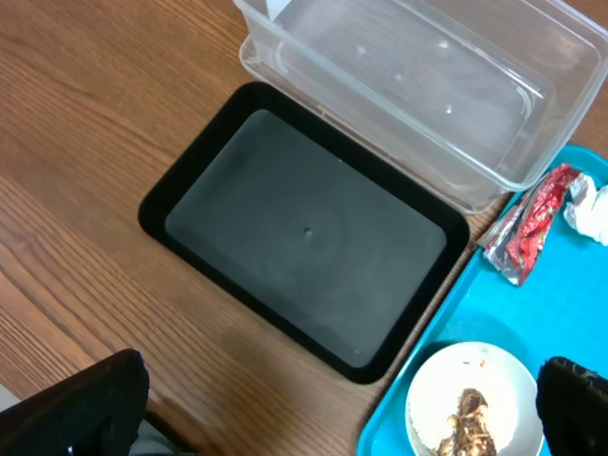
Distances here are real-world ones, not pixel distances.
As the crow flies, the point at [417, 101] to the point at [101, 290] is 375 millimeters.
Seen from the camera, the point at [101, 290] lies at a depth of 413 millimeters.
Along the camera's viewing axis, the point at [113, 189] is 432 millimeters out.
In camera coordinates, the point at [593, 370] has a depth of 375 millimeters.
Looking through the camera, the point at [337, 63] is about 454 millimeters away.
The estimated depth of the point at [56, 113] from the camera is 453 millimeters.
